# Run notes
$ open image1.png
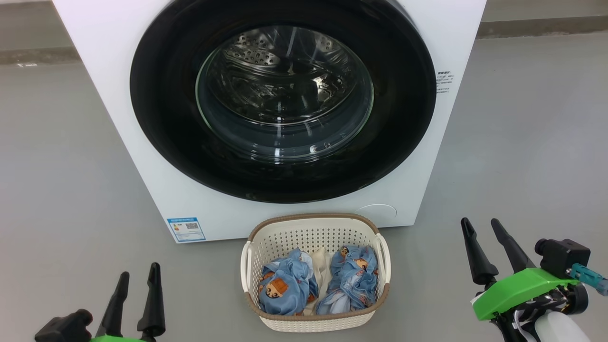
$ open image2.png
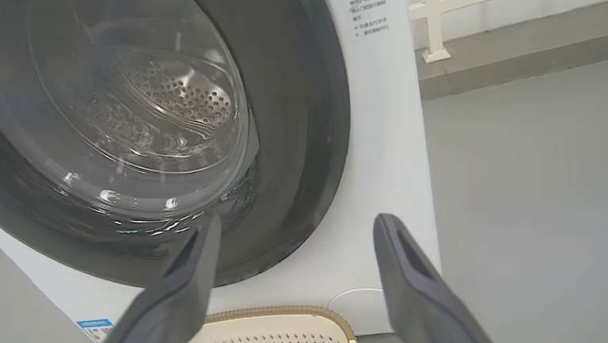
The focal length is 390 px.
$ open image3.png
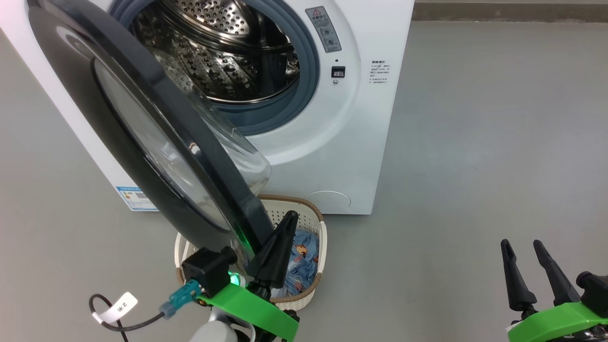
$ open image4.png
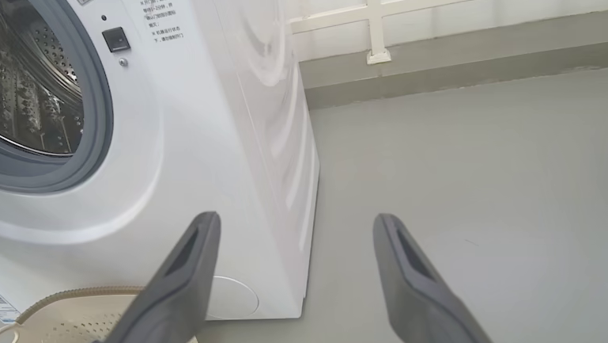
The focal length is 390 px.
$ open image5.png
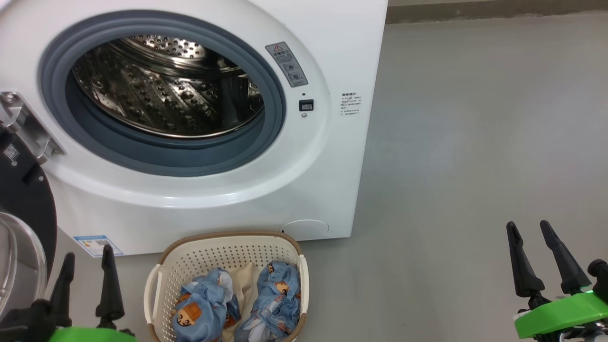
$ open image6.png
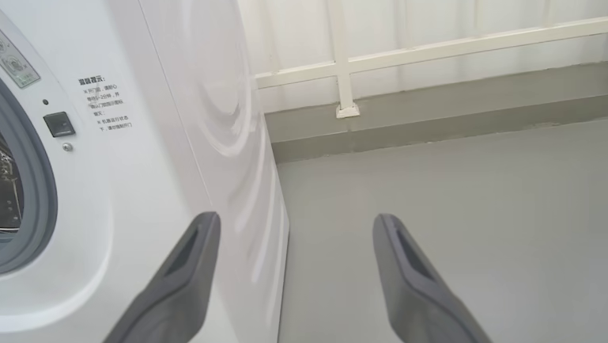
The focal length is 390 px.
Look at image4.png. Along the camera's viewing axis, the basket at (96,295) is 559 mm out.
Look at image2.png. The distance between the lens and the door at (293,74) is 323 mm.
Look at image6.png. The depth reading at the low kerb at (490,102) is 1165 mm.
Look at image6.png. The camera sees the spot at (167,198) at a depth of 351 mm.
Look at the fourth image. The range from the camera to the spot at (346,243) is 733 mm.
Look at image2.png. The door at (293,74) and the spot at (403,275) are 261 mm apart.
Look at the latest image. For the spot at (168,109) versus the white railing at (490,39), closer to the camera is the spot at (168,109).
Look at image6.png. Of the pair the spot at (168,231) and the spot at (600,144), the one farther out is the spot at (600,144).
